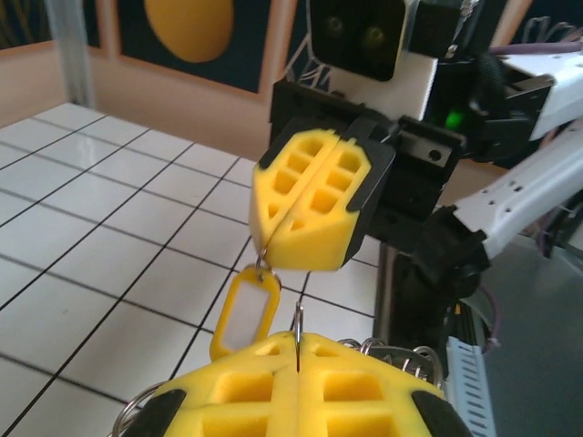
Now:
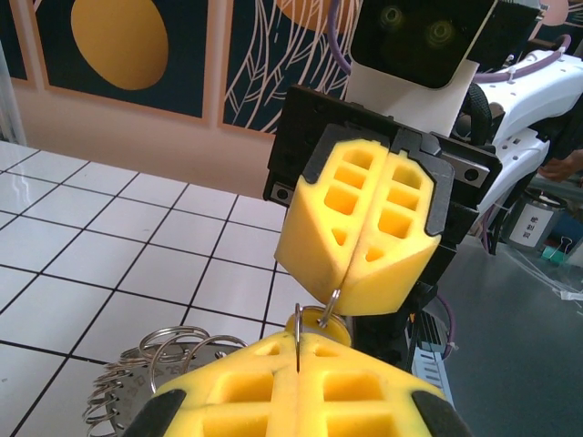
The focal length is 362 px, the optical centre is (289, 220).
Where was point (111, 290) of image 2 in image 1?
[161, 247]
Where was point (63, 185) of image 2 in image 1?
[124, 148]
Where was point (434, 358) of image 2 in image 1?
[472, 351]
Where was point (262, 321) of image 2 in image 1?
[300, 293]
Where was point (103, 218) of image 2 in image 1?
[158, 181]
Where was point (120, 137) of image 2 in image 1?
[179, 107]
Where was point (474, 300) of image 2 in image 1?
[521, 301]
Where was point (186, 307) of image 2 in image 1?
[228, 270]
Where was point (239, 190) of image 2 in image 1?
hidden
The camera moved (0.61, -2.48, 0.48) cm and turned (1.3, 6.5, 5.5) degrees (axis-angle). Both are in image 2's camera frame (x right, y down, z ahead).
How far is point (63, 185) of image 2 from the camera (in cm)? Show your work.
In image 1: (124, 148)
Lens distortion: small
Corrected for the turn = (124, 148) rotated by (-1.3, -6.5, -5.5) degrees = (66, 171)
Disparity in y = 171 - 185 = -14 px
Pixels from centre = 171 - 220 = -49 px
Depth = (focal length * move down - pixels from centre * move ahead) / disparity = (362 * (-2.48) - (-49) * 0.48) / (-14) = (-897.76 - (-23.52)) / (-14) = -874.24 / (-14) = 62.4 cm
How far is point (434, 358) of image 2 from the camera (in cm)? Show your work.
In image 1: (472, 351)
Lens distortion: small
Corrected for the turn = (472, 351) rotated by (-1.3, -6.5, -5.5) degrees = (436, 338)
Disparity in y = 338 - 358 = -20 px
Pixels from centre = 338 - 220 = 118 px
Depth = (focal length * move down - pixels from centre * move ahead) / disparity = (362 * (-2.48) - 118 * 0.48) / (-20) = (-897.76 - 56.64) / (-20) = -954.4 / (-20) = 47.7 cm
